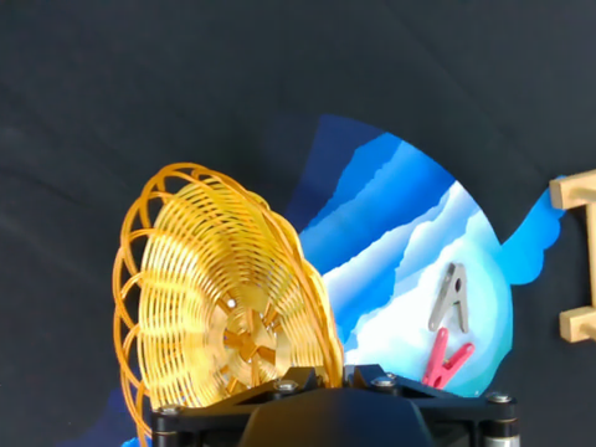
Query: From the camera, how far is the surface at (x=252, y=278)? Answer in cm. Leave out the unit.
Result: 24.6
Query: What is the true 3D distance from the surface at (x=580, y=363) to the surface at (x=56, y=190)? Answer in cm. Leave out the unit.
Result: 43.3
Query: What distance separates the surface at (x=75, y=311) from the camera? Answer in cm. Leave out the unit.
Result: 40.0
Query: What distance is the surface at (x=263, y=86) from the camera at? Answer in cm. Leave out the unit.
Result: 39.1
Query: What distance is there between the surface at (x=191, y=44) and the surface at (x=263, y=86)? Answer in cm. Leave out the unit.
Result: 5.4
Query: Could you estimate how far the surface at (x=576, y=111) is from the camera? Answer in cm. Leave out the unit.
Result: 42.4
Query: Looking at this photo, is the surface at (x=56, y=190) farther from the camera than the surface at (x=580, y=363)?
Result: nope
